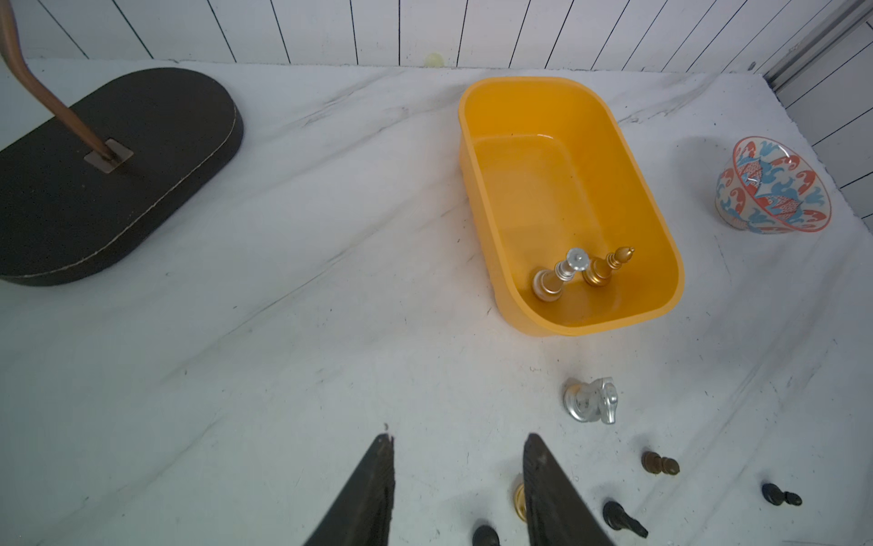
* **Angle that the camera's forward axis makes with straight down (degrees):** 23
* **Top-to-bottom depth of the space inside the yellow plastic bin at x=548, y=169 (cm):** 6
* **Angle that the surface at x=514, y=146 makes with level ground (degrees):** 3
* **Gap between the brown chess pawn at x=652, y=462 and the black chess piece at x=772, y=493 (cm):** 11
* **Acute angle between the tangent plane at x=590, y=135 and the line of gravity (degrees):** 6
